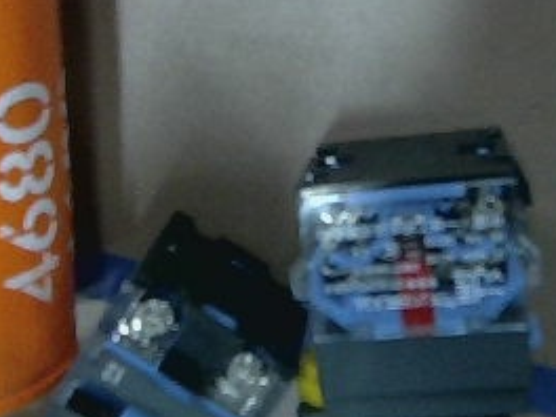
As the crow flies, the point at x=78, y=148 to the yellow button seen at x=169, y=380 is 5.0 centimetres.
In this image, the depth of the green button seen at x=418, y=295 is roughly 14.6 centimetres.
The distance from the camera to the point at x=60, y=127 is 15.4 centimetres.
The 3D distance between the point at x=453, y=390 and the point at x=102, y=83 comes to 8.0 centimetres.
